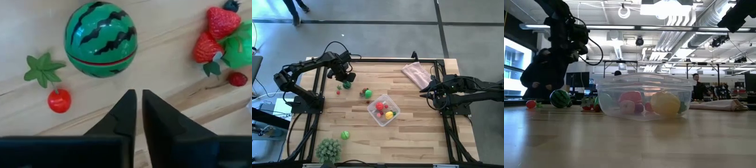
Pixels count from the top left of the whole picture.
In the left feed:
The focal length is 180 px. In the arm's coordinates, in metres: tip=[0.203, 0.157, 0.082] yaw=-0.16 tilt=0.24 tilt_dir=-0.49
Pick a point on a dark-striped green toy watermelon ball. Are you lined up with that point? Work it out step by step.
Dark-striped green toy watermelon ball: at (100, 39)
Spot straight below the gripper: (125, 68)
Offset right in the picture ≈ -0.018 m
Offset up in the picture ≈ 0.026 m
Picture right, in the arm's axes = (cos(yaw), sin(yaw)) = (cos(-0.16), sin(-0.16)) = (0.987, -0.159)
Picture up, in the arm's axes = (-sin(yaw), cos(yaw)) = (0.159, 0.987)
Move = offset right × picture right + offset up × picture up = -0.018 × (0.987, -0.159) + 0.026 × (0.159, 0.987) = (-0.014, 0.029) m
New position = tip + move = (0.203, 0.157) + (-0.014, 0.029) = (0.189, 0.186) m
Distance to move = √((-0.014)² + 0.029²) = 0.032 m
Lined up (within 0.02 m)? 0.032 ≥ 0.02, so no
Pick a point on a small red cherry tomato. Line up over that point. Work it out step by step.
Small red cherry tomato: at (59, 100)
Spot straight below the gripper: (125, 68)
Offset right in the picture ≈ -0.061 m
Offset up in the picture ≈ -0.047 m
Picture right, in the arm's axes = (cos(yaw), sin(yaw)) = (cos(-0.16), sin(-0.16)) = (0.987, -0.159)
Picture up, in the arm's axes = (-sin(yaw), cos(yaw)) = (0.159, 0.987)
Move = offset right × picture right + offset up × picture up = -0.061 × (0.987, -0.159) + (-0.047) × (0.159, 0.987) = (-0.068, -0.037) m
New position = tip + move = (0.203, 0.157) + (-0.068, -0.037) = (0.135, 0.120) m
Distance to move = √((-0.068)² + (-0.037)²) = 0.077 m
Lined up before the move (within 0.02 m)? 0.077 ≥ 0.02, so no
